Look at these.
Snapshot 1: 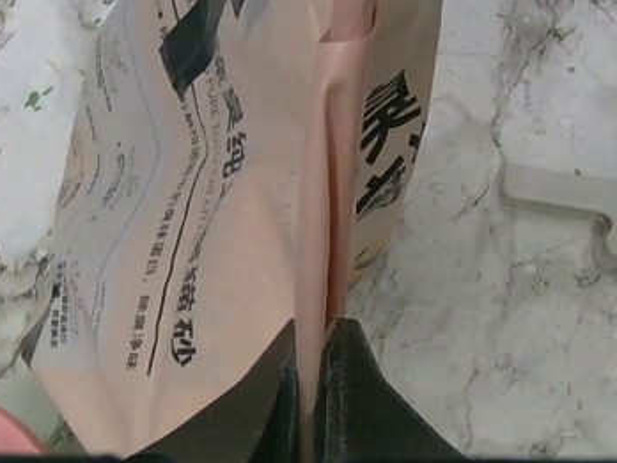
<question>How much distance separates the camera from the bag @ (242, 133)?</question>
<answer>About 17.6 cm.</answer>
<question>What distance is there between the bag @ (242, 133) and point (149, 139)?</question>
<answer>About 5.9 cm.</answer>
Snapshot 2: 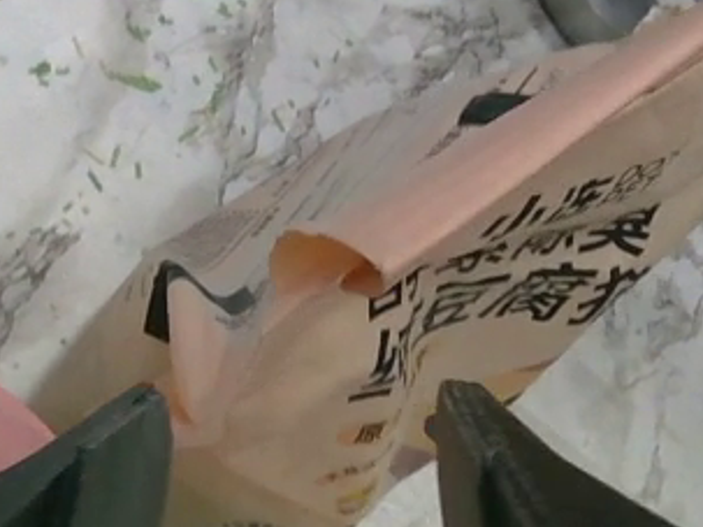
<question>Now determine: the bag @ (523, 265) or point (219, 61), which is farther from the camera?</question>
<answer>Point (219, 61).</answer>
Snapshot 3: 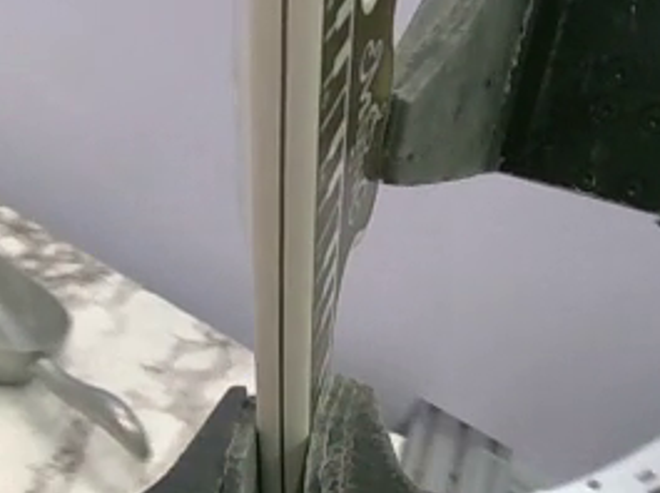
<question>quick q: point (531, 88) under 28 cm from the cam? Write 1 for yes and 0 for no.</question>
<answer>1</answer>
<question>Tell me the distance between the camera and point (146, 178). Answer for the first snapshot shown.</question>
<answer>About 22.1 cm.</answer>
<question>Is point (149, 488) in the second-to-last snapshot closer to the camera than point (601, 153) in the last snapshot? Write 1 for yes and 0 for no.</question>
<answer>1</answer>
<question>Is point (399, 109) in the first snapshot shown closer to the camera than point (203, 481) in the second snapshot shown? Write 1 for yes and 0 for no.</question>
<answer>1</answer>
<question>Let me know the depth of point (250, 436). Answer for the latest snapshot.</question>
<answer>About 11.7 cm.</answer>
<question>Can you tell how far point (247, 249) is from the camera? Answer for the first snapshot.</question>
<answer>About 16.5 cm.</answer>
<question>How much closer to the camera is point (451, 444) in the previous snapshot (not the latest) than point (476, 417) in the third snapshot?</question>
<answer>69.1 cm.</answer>
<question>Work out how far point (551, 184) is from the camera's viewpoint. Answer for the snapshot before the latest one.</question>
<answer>About 22.9 cm.</answer>
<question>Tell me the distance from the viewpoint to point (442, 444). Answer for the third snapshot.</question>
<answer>About 79.3 cm.</answer>
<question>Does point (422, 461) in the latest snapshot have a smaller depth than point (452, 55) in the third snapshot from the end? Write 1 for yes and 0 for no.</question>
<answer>0</answer>
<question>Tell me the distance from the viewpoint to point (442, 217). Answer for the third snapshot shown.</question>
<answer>About 75.1 cm.</answer>
